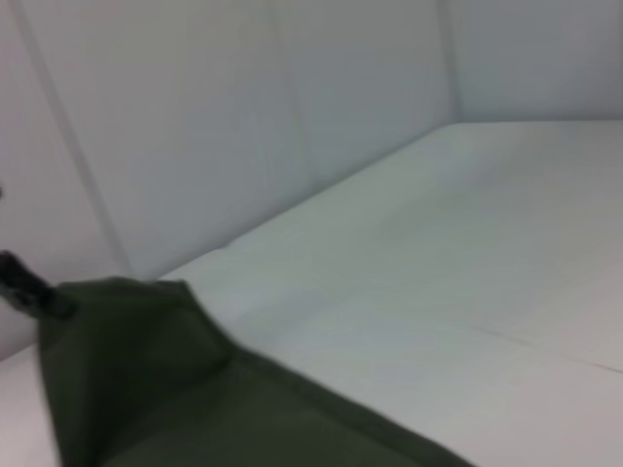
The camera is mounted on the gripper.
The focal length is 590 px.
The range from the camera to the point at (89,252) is 0.940 m.
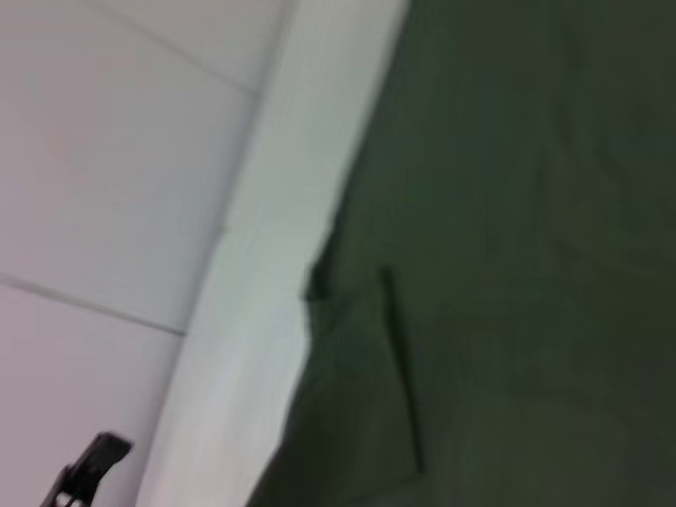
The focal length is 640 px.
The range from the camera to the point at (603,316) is 0.357 m.
